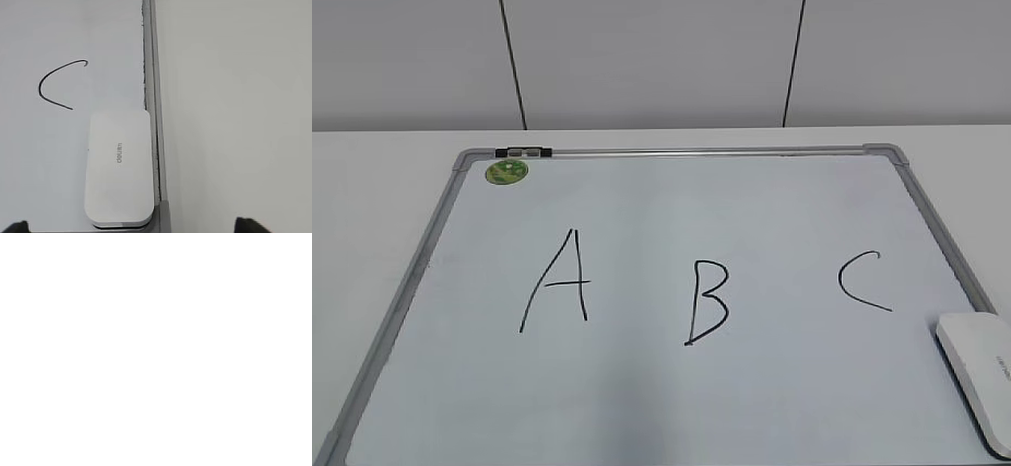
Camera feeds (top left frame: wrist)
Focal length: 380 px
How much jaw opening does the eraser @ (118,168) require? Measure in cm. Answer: 6.0 centimetres
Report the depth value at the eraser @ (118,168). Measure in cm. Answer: 34.6 centimetres
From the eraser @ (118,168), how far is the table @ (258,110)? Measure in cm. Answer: 18.5 centimetres
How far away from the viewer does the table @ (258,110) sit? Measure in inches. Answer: 16.8 inches
